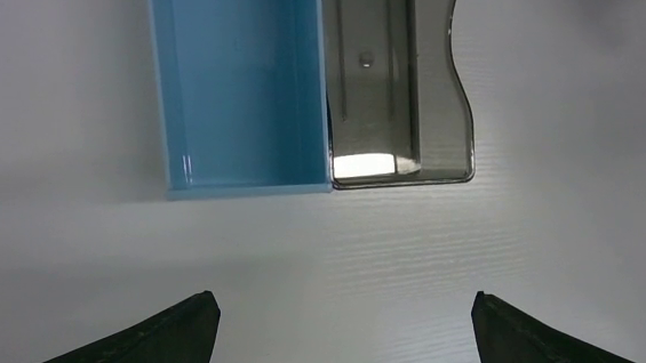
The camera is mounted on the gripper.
Query: Which way is the light blue bin at (238,35) from the gripper, left or right?
Result: The answer is left.
Query: With 9 centimeters more along my pointing direction, would I still be short of the light blue bin at (238,35)? Reply YES or NO.
Result: YES
